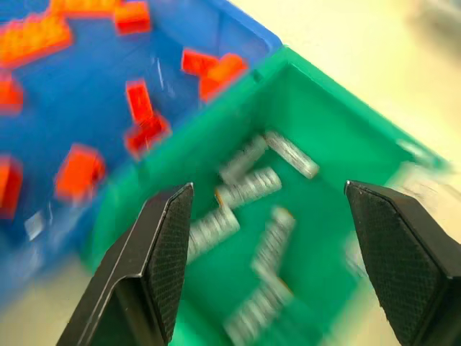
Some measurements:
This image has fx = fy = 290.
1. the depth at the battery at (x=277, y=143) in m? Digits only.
0.228
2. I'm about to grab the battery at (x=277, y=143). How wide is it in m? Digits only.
0.014
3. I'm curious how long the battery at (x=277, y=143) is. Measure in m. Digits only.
0.051
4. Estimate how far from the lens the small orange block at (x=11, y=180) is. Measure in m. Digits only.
0.190
